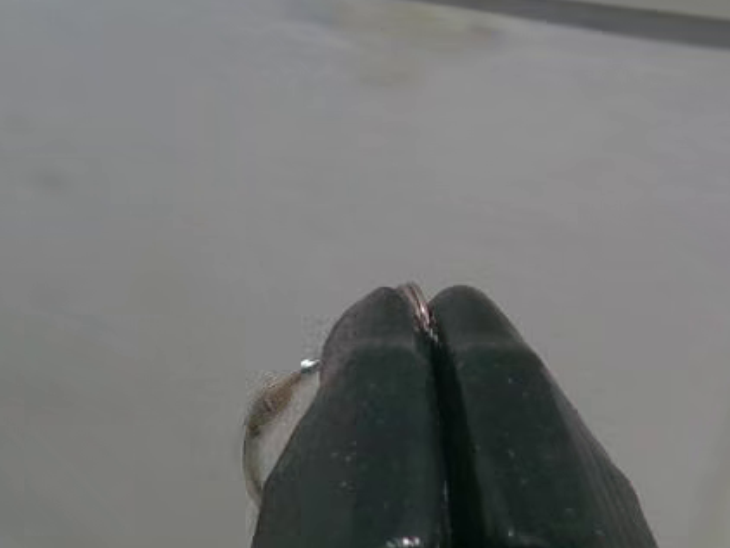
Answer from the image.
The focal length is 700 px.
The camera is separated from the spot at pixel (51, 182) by 48.6 centimeters.
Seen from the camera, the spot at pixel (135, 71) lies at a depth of 42.4 centimeters.
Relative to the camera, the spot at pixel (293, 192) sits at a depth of 41.7 centimeters.
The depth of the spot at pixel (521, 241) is 37.7 centimeters.
